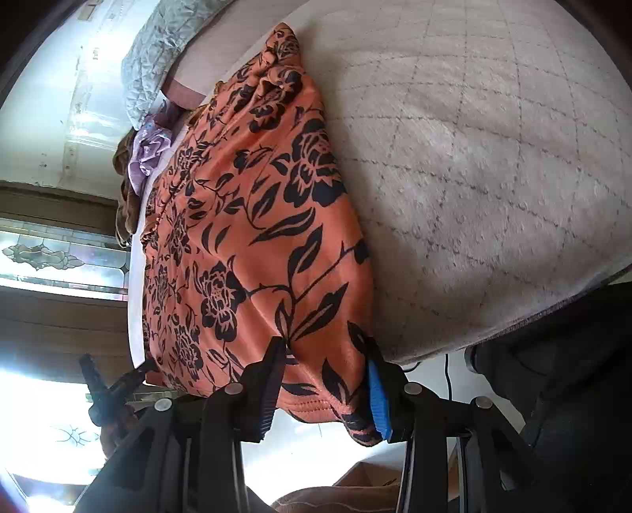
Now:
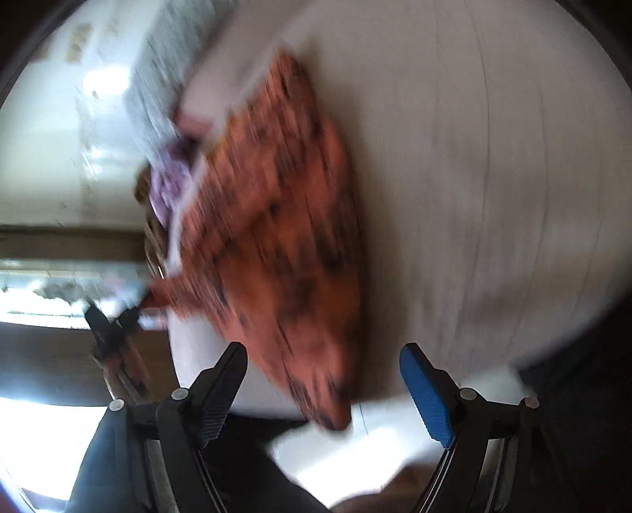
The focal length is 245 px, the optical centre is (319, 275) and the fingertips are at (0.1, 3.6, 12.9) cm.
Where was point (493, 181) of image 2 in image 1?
[464, 122]
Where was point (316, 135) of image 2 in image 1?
[296, 91]
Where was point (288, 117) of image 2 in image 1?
[273, 75]
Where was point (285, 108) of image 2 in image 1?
[272, 68]
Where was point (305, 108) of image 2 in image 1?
[291, 68]
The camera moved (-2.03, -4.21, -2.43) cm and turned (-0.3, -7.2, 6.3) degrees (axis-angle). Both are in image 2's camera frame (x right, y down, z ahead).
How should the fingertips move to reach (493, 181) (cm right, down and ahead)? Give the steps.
Match in image 1: (464, 122)
Lens distortion: too large to triangulate
Depth by eye ~ 11.9 cm
Right of the camera ~ 11.2 cm
Down from the camera ~ -6.1 cm
Offset = (right, down, depth) - fingertips = (11.2, -6.1, 11.9) - (0.1, 3.6, 12.9) = (11.1, -9.7, -1.0) cm
Between the fingers? no
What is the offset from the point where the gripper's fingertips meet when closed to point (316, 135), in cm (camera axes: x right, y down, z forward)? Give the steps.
Match in image 1: (296, 91)
Lens distortion: too large to triangulate
Depth by eye ~ 20.7 cm
Right of the camera ~ -0.2 cm
Down from the camera ~ -13.4 cm
Offset = (right, down, depth) - fingertips = (-0.2, -13.4, 20.7) - (0.1, 3.6, 12.9) = (-0.3, -17.0, 7.8) cm
Between the fingers? no
